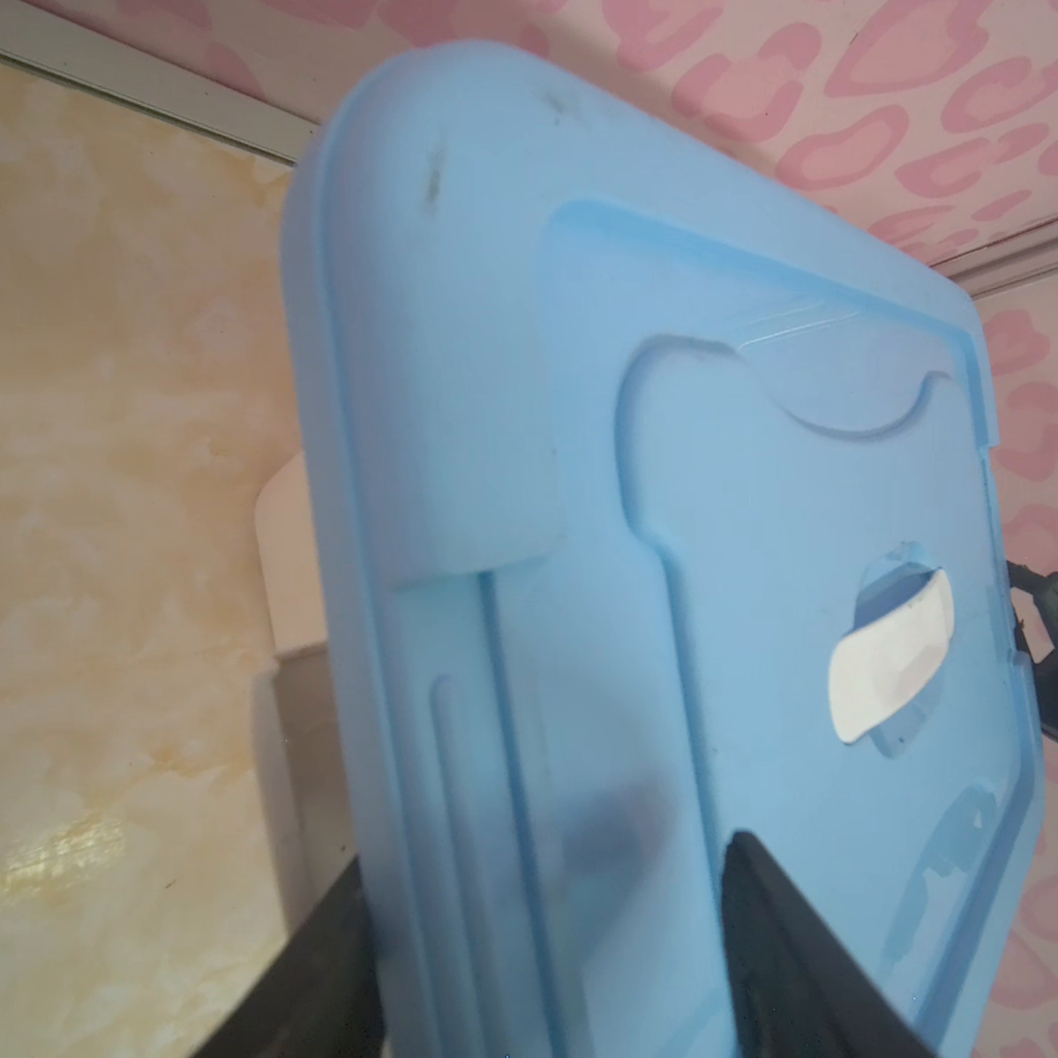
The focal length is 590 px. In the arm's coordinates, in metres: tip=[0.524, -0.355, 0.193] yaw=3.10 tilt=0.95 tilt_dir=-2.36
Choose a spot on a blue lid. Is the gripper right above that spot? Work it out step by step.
Blue lid: at (649, 401)
Spot straight below the gripper: (553, 870)
Gap right in the picture: about 0.008 m
Gap up in the picture: about 0.071 m
Picture right, in the arm's axes = (cos(yaw), sin(yaw)) = (cos(3.10), sin(3.10)) = (-0.999, 0.042)
Picture up, in the arm's axes = (-sin(yaw), cos(yaw)) = (-0.042, -0.999)
Move = gap right * picture right + gap up * picture up = 0.008 * (-0.999, 0.042) + 0.071 * (-0.042, -0.999) = (-0.011, -0.071) m
Goal = tip + move = (0.524, -0.355) + (-0.011, -0.071) = (0.513, -0.426) m
Length of the move = sqrt((-0.011)^2 + (-0.071)^2) = 0.072 m
Lined up (within 0.02 m)? 0.072 >= 0.02, so no
